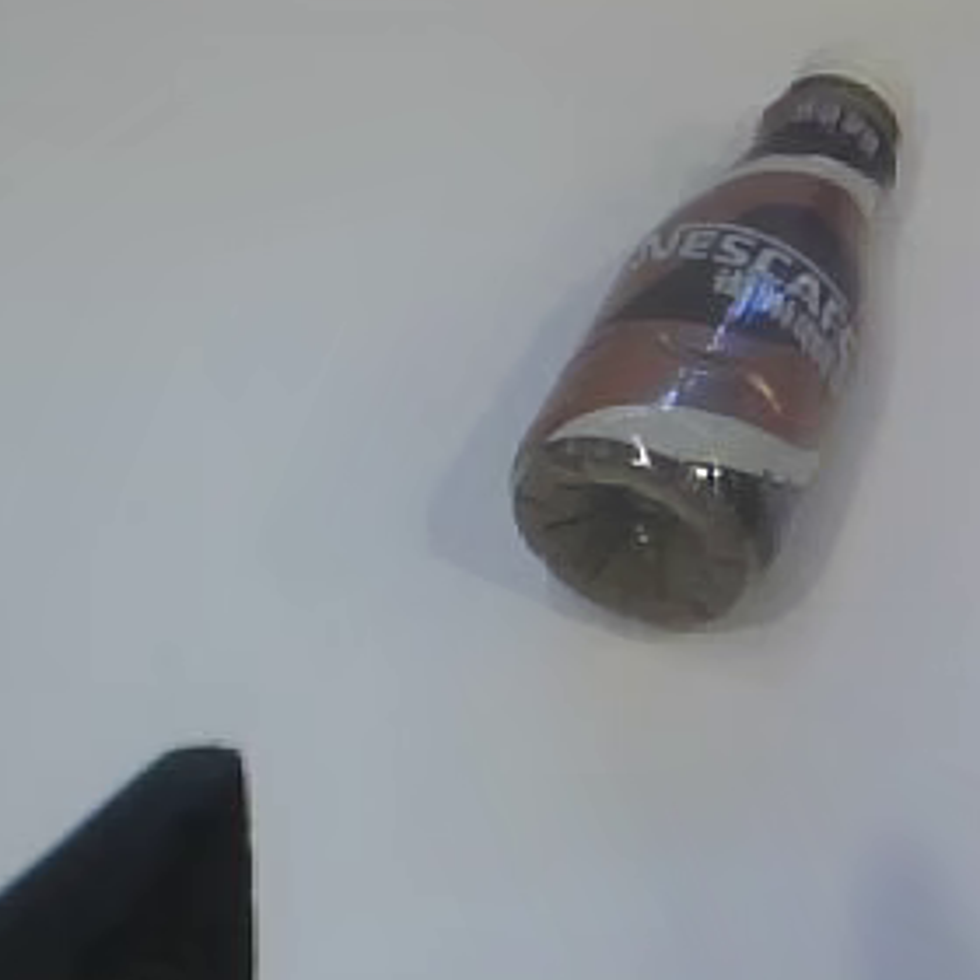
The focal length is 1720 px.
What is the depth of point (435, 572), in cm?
38.3
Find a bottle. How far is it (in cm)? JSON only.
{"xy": [715, 344], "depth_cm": 34.8}
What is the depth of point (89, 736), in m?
0.358
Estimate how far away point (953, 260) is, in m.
0.442
